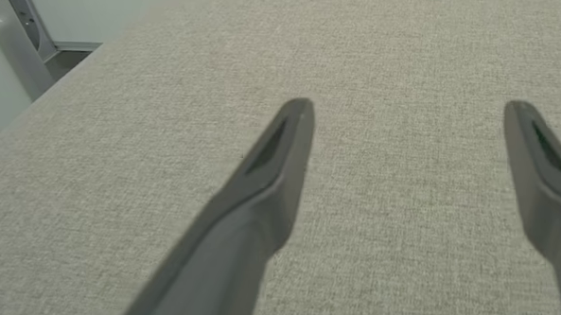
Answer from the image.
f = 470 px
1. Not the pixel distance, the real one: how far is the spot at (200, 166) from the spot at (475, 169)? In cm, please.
14.2 cm.
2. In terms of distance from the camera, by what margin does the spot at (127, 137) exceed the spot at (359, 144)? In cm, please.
4.7 cm.
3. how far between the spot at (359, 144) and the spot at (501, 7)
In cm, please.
18.5 cm.
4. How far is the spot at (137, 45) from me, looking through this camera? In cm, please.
38.6 cm.
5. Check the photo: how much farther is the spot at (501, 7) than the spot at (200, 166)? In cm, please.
6.3 cm.
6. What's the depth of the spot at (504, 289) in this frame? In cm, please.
17.8 cm.
